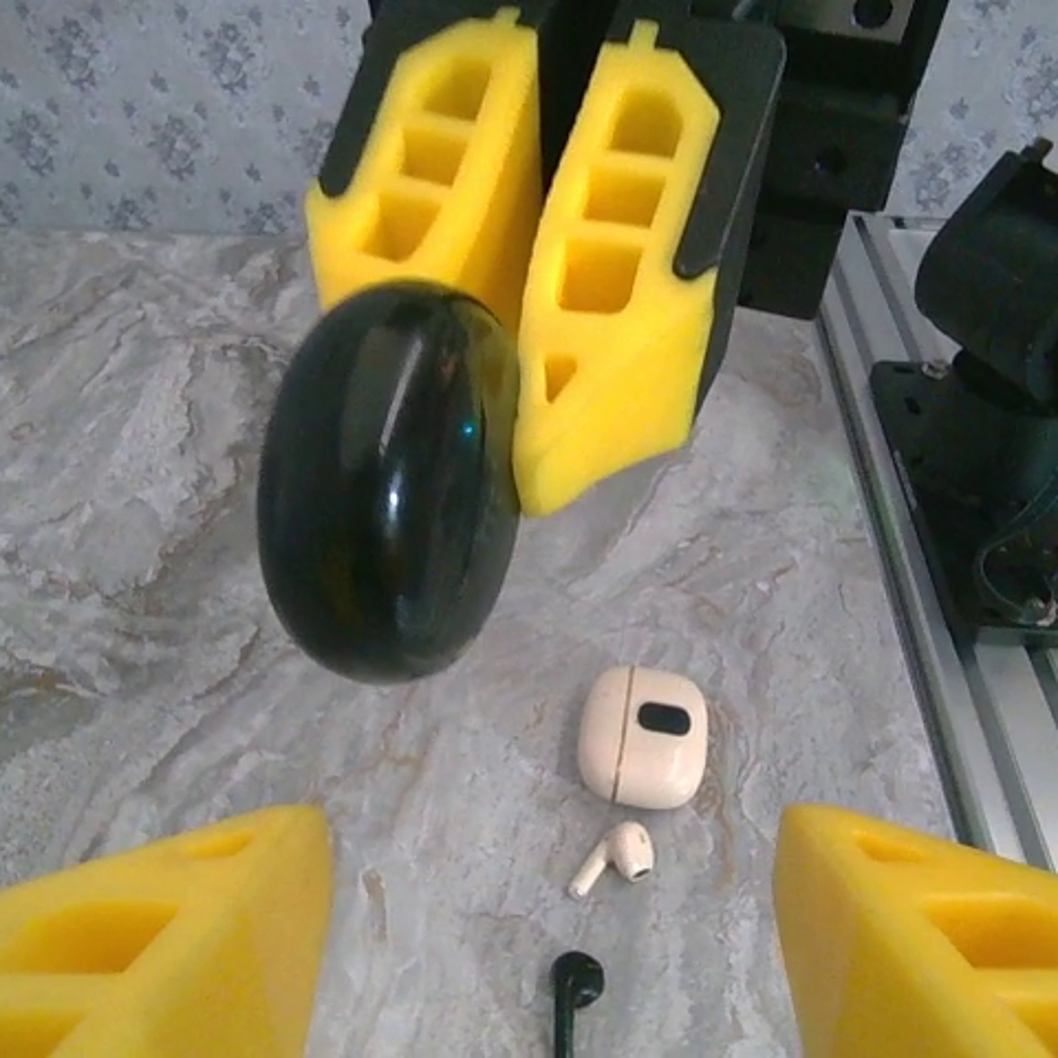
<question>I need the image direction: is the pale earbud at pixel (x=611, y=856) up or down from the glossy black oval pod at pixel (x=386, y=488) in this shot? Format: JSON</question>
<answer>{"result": "down"}</answer>
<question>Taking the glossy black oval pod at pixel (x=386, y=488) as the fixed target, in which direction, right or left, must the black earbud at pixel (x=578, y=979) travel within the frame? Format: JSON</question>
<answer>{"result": "left"}</answer>
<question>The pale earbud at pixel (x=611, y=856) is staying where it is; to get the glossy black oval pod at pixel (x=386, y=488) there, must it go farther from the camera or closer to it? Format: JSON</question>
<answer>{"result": "farther"}</answer>
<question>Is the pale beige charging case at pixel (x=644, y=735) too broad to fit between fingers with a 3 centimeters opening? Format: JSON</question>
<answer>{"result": true}</answer>
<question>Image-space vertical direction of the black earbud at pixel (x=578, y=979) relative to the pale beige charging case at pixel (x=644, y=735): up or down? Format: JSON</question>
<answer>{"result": "down"}</answer>
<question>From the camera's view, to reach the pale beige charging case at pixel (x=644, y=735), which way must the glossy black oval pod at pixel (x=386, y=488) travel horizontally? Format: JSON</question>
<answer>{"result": "right"}</answer>
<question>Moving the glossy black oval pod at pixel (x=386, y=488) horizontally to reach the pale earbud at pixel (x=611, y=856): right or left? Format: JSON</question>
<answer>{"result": "right"}</answer>
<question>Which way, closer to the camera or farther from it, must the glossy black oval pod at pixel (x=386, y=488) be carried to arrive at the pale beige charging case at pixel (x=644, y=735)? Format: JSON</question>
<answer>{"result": "farther"}</answer>
